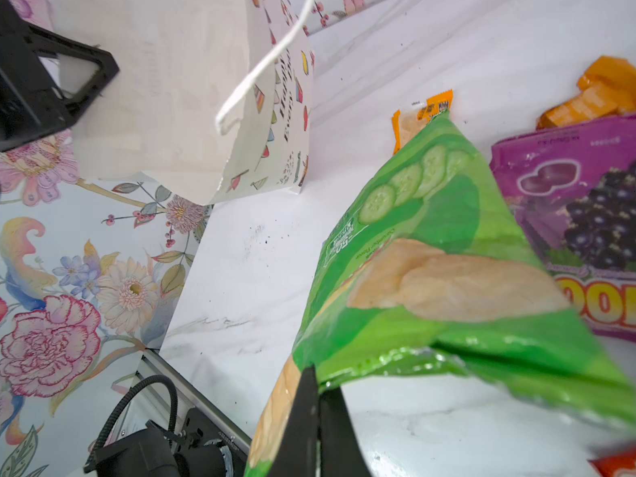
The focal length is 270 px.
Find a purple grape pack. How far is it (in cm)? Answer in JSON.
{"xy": [607, 185], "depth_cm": 19.6}
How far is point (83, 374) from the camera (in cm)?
50.0
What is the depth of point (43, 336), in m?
0.457
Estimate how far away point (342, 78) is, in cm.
50.2
